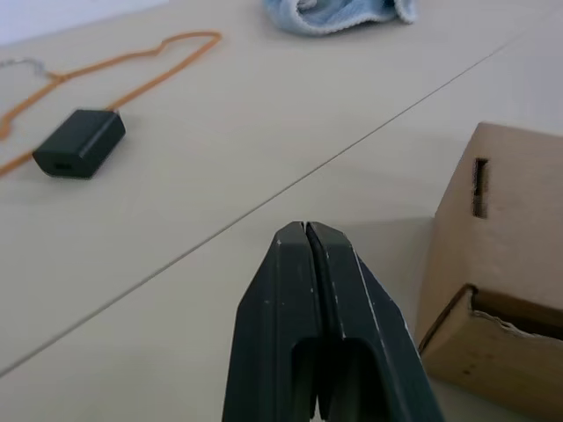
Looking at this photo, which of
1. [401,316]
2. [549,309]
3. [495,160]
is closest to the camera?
[401,316]

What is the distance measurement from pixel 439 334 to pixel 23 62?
48.7cm

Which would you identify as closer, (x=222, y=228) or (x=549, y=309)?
(x=549, y=309)

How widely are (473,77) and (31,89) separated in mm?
420

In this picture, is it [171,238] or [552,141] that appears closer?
[552,141]

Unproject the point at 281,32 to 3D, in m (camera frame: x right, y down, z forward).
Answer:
(0.004, -0.209, 0.405)

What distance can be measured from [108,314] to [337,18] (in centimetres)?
36.5

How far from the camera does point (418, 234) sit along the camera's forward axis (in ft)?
0.615

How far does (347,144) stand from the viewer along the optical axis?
25.0 cm

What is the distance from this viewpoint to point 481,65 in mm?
328

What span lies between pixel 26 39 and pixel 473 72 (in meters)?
0.483

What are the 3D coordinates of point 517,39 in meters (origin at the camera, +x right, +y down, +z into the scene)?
(0.255, -0.183, 0.364)

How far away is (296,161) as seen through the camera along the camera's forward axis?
24.1cm

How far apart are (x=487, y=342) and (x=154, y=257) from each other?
0.516 feet

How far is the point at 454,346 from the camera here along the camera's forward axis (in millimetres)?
108

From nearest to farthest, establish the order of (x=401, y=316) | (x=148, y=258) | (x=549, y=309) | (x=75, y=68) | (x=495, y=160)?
(x=401, y=316) < (x=549, y=309) < (x=495, y=160) < (x=148, y=258) < (x=75, y=68)

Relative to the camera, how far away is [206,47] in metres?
0.390

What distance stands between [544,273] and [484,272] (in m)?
0.016

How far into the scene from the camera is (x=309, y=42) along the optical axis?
0.383 m

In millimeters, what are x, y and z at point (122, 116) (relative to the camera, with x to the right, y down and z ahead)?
(-131, -81, 294)

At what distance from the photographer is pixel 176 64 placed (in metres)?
0.363

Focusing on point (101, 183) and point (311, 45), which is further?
point (311, 45)

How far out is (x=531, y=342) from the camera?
0.296ft
